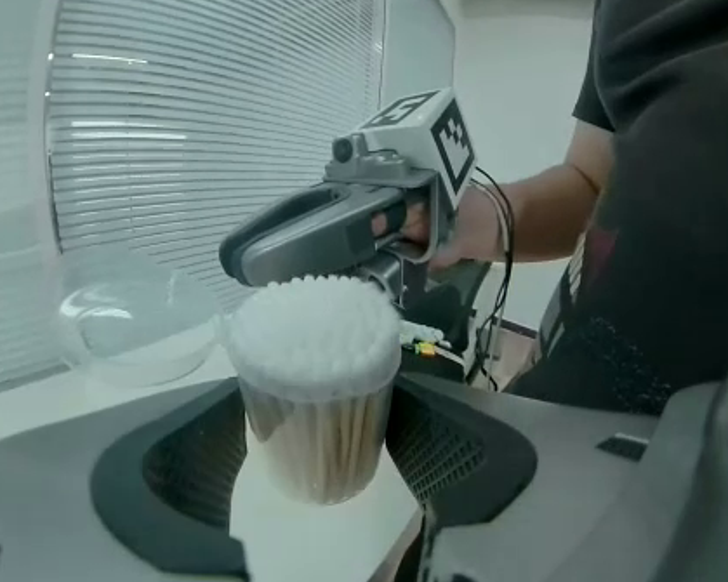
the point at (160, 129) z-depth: 35.3 centimetres
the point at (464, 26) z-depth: 141.7 centimetres
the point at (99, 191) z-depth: 30.3 centimetres
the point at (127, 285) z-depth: 41.1 centimetres
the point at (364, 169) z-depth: 17.4 centimetres
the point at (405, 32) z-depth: 91.1 centimetres
